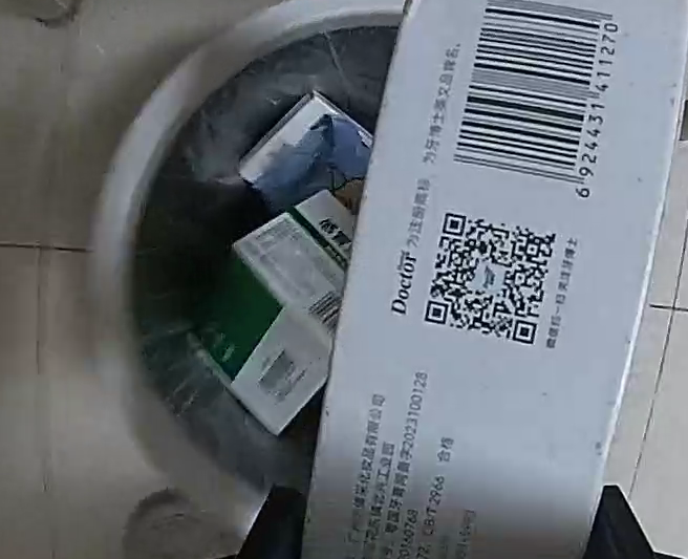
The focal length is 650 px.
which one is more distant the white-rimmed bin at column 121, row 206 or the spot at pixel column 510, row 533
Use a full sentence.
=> Of the white-rimmed bin at column 121, row 206 and the spot at pixel column 510, row 533, the one sitting further away is the white-rimmed bin at column 121, row 206.
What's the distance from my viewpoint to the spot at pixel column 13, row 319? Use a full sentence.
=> The distance between the lens and the spot at pixel column 13, row 319 is 49.7 cm.
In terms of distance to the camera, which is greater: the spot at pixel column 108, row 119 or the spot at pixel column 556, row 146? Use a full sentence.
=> As for the spot at pixel column 108, row 119 and the spot at pixel column 556, row 146, the farther away is the spot at pixel column 108, row 119.
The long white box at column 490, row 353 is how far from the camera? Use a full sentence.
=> Relative to the camera, the long white box at column 490, row 353 sits at a depth of 9.4 cm.
